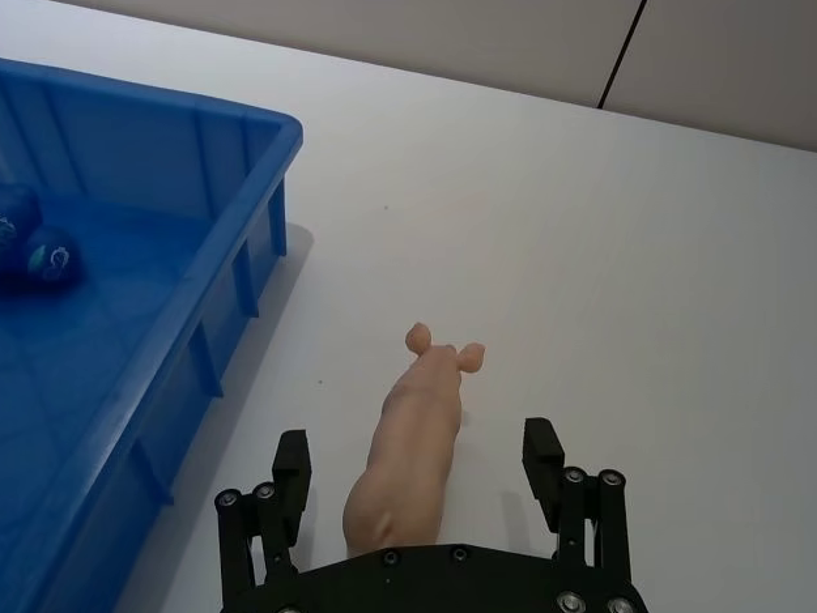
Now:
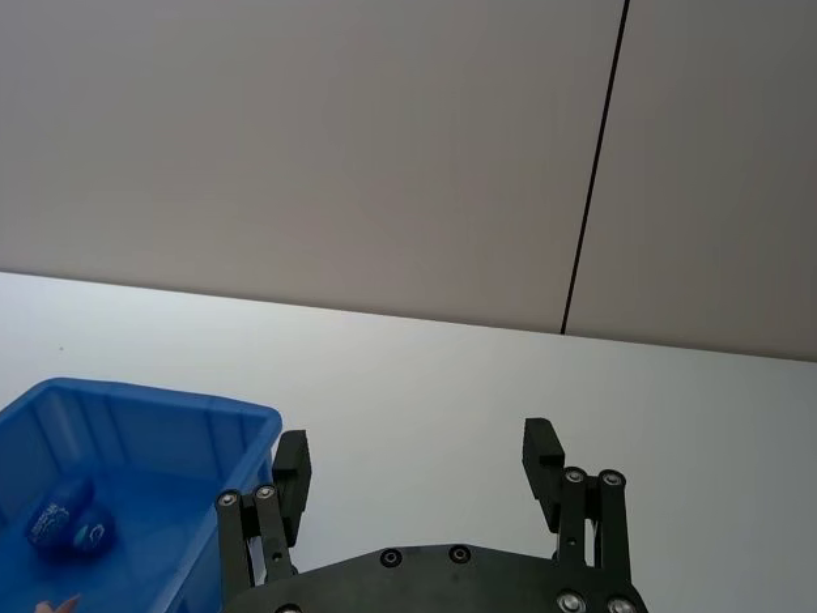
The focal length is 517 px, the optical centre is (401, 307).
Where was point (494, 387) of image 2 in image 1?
[529, 152]
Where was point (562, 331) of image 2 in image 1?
[600, 105]
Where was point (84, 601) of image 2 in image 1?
[52, 338]
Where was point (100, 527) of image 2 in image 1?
[62, 250]
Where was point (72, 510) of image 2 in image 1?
[19, 224]
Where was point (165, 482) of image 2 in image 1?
[138, 218]
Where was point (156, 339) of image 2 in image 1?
[98, 63]
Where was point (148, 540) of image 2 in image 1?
[126, 278]
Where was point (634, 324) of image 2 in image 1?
[682, 102]
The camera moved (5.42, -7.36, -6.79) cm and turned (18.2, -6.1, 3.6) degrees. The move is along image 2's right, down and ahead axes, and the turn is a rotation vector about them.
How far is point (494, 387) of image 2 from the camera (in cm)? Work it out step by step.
Same point in image 1: (529, 152)
Lens distortion: small
Without the rotation = (529, 152) rotated by (-18.2, 6.1, -3.6) degrees = (577, 309)
Disparity in x = 577 - 494 = 83 px
Pixels from centre = 577 - 401 = 176 px
Depth = (focal length · move right - pixels from centre · move ahead) / disparity = (517 · 5.42 - 176 · (-6.79)) / 83 = (2802.14 - (-1195.04)) / 83 = 3997.18 / 83 = 48.2 cm
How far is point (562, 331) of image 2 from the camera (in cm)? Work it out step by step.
Same point in image 1: (600, 105)
Lens distortion: small
Without the rotation = (600, 105) rotated by (-18.2, 6.1, -3.6) degrees = (641, 261)
Disparity in x = 641 - 562 = 79 px
Pixels from centre = 641 - 401 = 240 px
Depth = (focal length · move right - pixels from centre · move ahead) / disparity = (517 · 5.42 - 240 · (-6.79)) / 79 = (2802.14 - (-1629.6)) / 79 = 4431.74 / 79 = 56.1 cm
